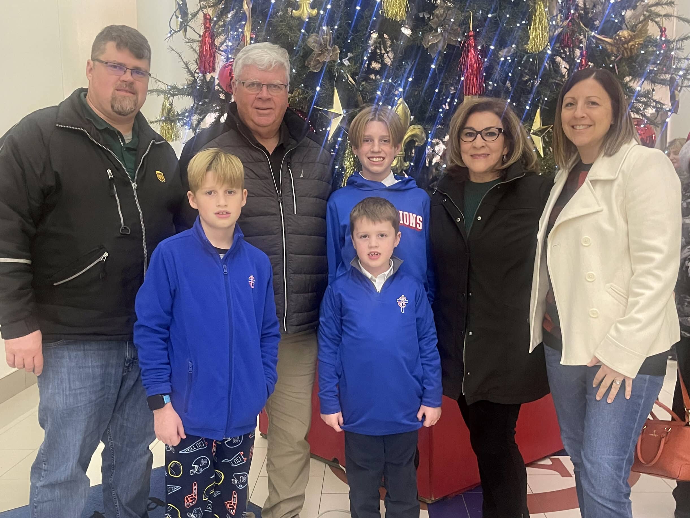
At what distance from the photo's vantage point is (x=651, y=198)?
1.21m

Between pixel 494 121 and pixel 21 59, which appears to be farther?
pixel 21 59

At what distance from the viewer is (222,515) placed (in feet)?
5.44

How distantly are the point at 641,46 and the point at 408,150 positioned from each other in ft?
4.21

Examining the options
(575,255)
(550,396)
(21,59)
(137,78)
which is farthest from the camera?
(21,59)

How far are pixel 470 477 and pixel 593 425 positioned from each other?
107 centimetres

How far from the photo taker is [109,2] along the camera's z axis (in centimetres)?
421

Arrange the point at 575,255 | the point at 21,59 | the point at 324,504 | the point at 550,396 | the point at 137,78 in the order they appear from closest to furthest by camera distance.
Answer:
the point at 575,255, the point at 137,78, the point at 324,504, the point at 550,396, the point at 21,59

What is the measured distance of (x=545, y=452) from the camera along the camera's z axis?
2511 mm

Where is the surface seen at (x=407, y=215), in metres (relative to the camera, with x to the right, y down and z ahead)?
(0.23, -0.16, 1.73)

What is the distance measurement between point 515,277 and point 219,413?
1.04m

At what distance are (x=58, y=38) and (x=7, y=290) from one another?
3.33 meters

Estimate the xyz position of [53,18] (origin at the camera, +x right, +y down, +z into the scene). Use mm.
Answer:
(-2322, -1913, 3697)

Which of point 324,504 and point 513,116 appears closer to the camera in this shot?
point 513,116

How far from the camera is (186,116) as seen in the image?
8.24ft

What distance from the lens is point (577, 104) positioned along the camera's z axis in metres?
1.37

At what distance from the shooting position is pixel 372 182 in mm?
1758

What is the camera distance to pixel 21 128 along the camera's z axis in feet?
4.72

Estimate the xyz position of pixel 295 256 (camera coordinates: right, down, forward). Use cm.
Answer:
(-19, -1, 173)

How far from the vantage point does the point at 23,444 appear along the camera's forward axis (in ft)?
9.20

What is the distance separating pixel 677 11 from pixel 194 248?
5575 mm

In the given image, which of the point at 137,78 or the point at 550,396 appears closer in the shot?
the point at 137,78

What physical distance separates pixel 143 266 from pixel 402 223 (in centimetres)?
92
